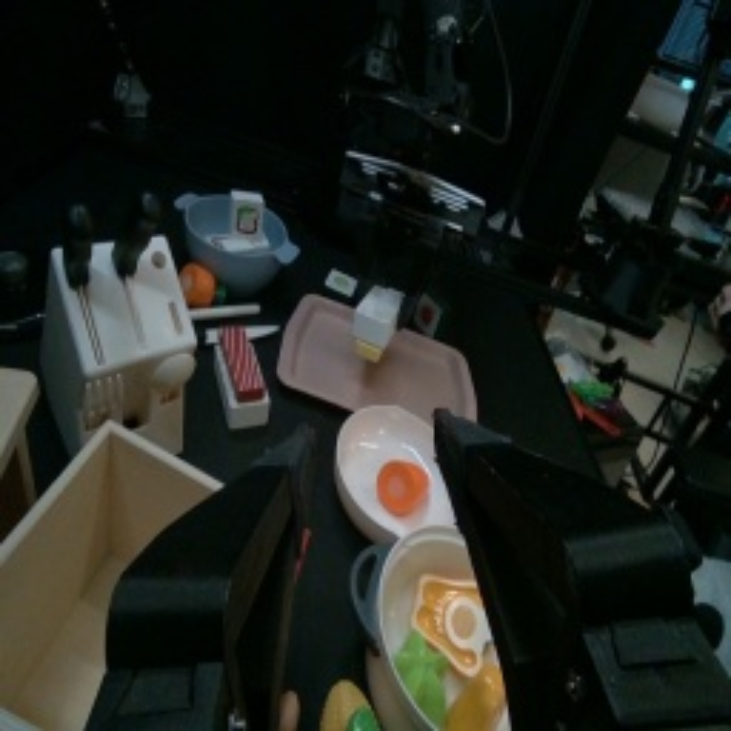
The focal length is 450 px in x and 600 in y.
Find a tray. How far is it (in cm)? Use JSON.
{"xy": [418, 375], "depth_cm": 54.0}
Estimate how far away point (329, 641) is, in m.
0.31
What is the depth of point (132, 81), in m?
0.79
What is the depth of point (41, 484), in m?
0.32
